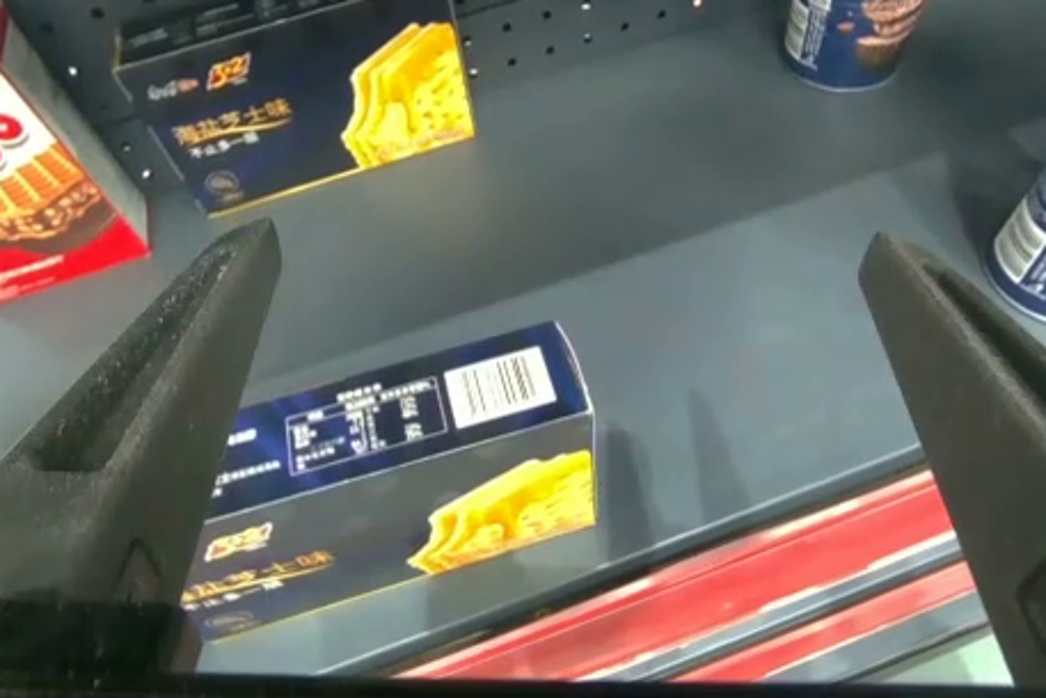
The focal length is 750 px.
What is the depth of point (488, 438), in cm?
21.2
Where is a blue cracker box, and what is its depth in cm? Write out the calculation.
Position in the image: (294, 81)
Endpoints: (150, 125), (457, 44)
Span in pixels = √((457 - 150)² + (125 - 44)²) = 318 px
Real span ≈ 15.6 cm
Distance from the camera = focal length · real span / span in pixels = 750 · 15.6 / 318 = 36.8 cm
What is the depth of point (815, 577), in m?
0.318
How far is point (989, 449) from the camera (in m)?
0.088
